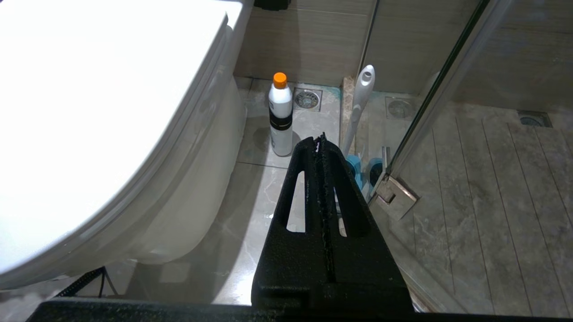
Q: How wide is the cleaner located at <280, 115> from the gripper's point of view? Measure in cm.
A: 6.2 cm
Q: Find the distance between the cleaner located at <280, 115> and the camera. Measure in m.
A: 0.743 m
